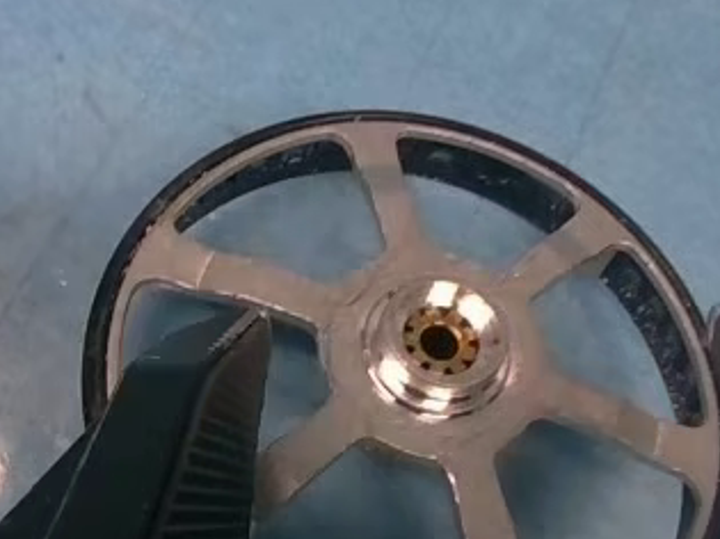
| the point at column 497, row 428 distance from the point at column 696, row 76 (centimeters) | 10.9 |
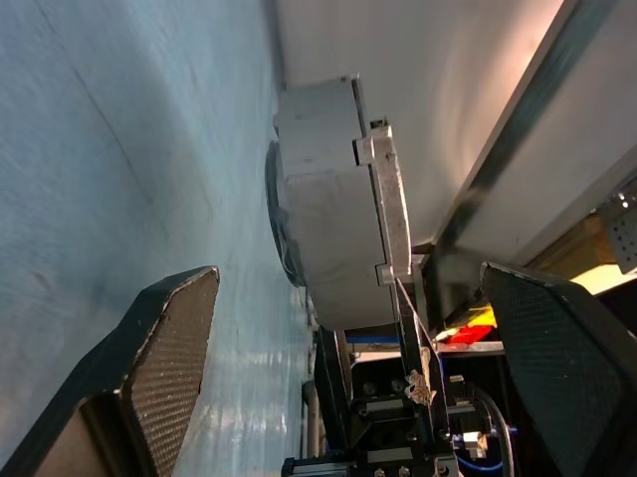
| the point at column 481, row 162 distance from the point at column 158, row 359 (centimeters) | 83.3 |
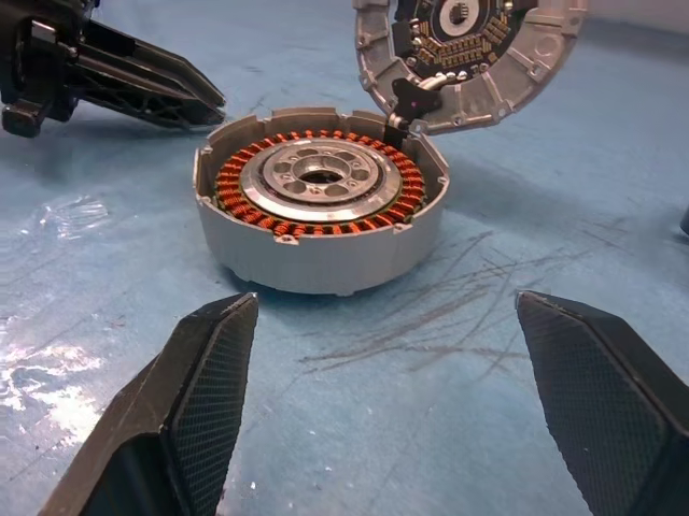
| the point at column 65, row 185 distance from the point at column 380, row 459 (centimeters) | 18.5 |
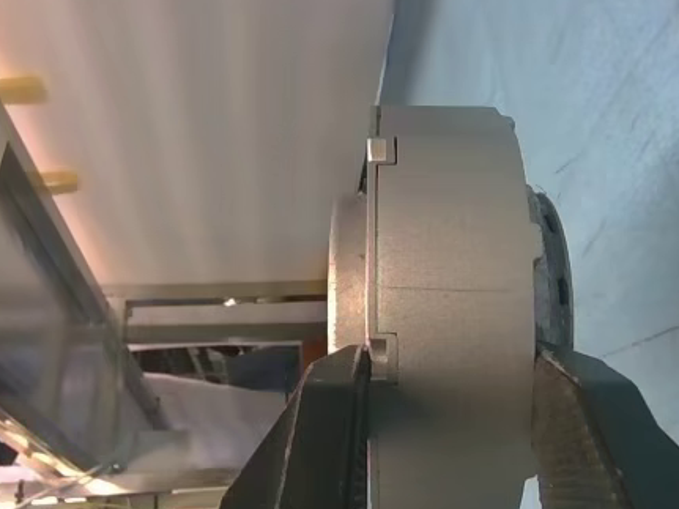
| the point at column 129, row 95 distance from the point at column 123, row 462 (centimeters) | 53.8 |
